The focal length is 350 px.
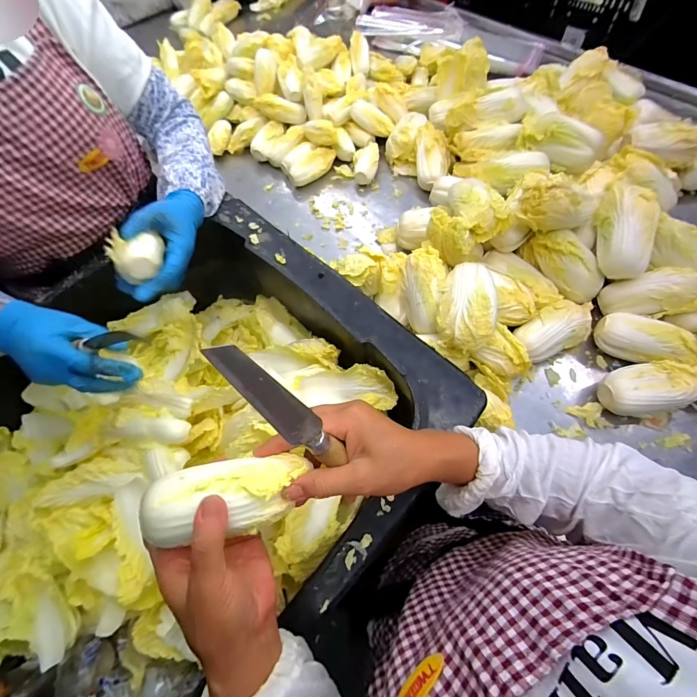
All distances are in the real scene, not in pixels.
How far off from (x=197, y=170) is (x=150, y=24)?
1100mm

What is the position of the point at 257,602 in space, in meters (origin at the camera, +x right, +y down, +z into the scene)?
(-0.066, 0.187, 0.264)

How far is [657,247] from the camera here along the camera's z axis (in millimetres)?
512

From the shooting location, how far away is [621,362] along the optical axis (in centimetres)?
54.1

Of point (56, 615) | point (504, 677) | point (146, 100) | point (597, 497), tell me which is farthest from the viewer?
point (146, 100)

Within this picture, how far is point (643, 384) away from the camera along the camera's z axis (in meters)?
0.475

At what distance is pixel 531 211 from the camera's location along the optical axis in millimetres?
505

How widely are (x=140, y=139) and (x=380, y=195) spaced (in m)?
0.451

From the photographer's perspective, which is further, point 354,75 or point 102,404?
point 354,75

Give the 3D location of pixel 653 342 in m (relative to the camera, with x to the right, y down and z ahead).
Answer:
(0.458, -0.008, 0.495)

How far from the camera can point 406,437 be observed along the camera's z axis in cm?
28.4

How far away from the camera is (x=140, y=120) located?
0.543 m

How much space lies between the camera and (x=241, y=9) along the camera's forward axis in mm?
1070

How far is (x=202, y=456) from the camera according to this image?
0.557 meters

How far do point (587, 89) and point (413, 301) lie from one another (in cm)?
52.6

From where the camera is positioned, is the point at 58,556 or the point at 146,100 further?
the point at 146,100

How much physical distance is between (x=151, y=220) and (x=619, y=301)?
70.1cm

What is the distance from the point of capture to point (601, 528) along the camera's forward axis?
277 millimetres

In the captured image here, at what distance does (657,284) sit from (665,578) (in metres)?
0.482

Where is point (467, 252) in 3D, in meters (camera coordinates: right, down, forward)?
(0.200, -0.161, 0.564)

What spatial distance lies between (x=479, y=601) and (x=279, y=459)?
0.583 ft

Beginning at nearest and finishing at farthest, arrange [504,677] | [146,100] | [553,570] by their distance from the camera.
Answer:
[504,677], [553,570], [146,100]

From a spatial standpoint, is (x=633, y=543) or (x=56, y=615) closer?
(x=633, y=543)
